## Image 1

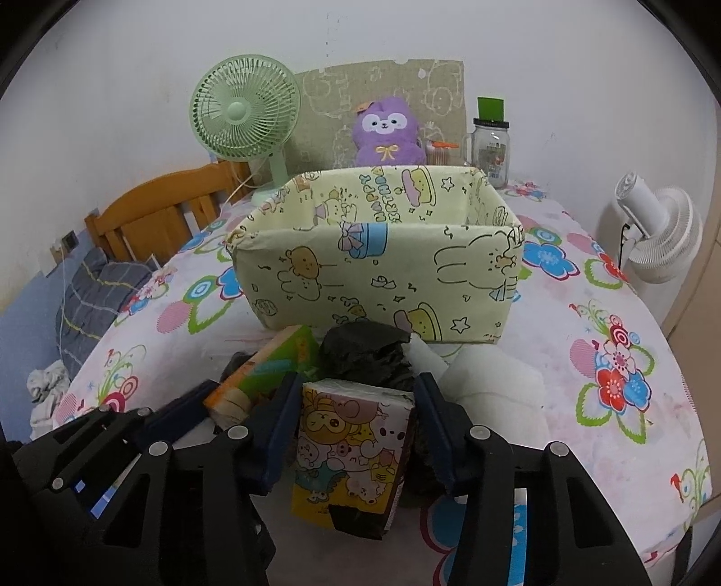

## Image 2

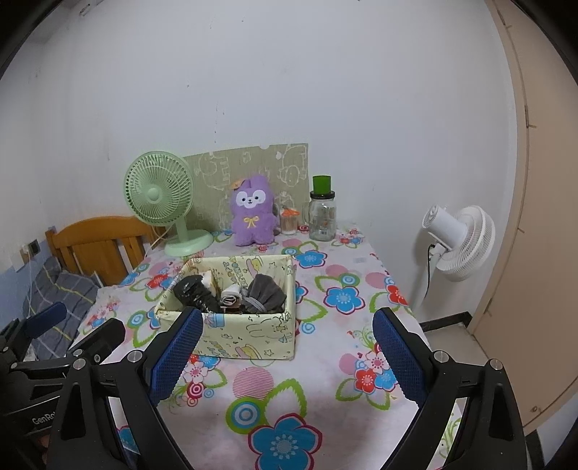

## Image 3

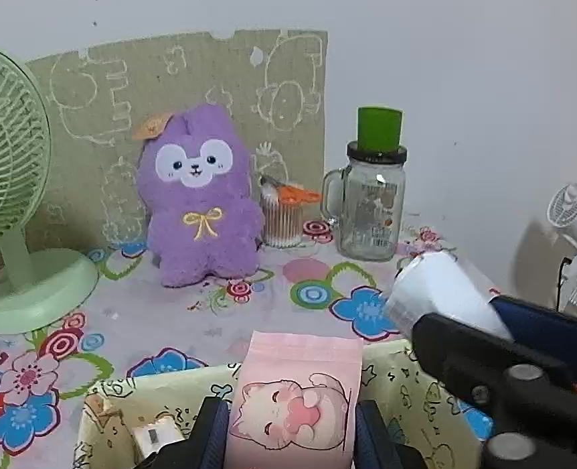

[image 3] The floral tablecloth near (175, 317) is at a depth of 16.3 inches.
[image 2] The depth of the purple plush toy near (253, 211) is 25.2 inches.
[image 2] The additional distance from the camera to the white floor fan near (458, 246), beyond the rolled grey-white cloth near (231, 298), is 10.7 inches.
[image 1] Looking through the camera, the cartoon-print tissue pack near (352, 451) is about 4.2 inches away.
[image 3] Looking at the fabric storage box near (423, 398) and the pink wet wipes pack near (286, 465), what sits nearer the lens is the pink wet wipes pack.
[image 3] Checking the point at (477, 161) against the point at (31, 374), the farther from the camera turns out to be the point at (477, 161).
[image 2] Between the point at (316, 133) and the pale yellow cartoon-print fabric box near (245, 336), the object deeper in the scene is the point at (316, 133).
